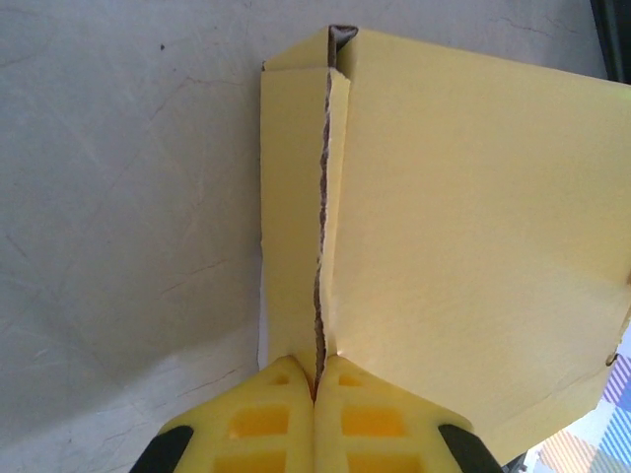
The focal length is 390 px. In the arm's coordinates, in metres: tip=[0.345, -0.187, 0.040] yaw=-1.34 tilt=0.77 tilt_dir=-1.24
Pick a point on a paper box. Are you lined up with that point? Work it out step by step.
Paper box: pixel (448, 186)
Where the gripper would land, going straight down: (260, 345)
Offset right in the image ≈ 0.050 m
Offset up in the image ≈ 0.040 m
Image right, in the arm's axes = (cos(yaw), sin(yaw)) = (cos(-1.34), sin(-1.34)) = (0.229, -0.973)
Image up, in the arm's axes = (-sin(yaw), cos(yaw)) = (0.973, 0.229)
Move = offset right * image right + offset up * image up = 0.050 * (0.229, -0.973) + 0.040 * (0.973, 0.229) = (0.050, -0.039) m
Target = tip + move = (0.345, -0.187) + (0.050, -0.039) = (0.395, -0.226) m
Length of the move = sqrt(0.050^2 + (-0.039)^2) = 0.063 m
Lined up (within 0.02 m)? 0.063 >= 0.02, so no
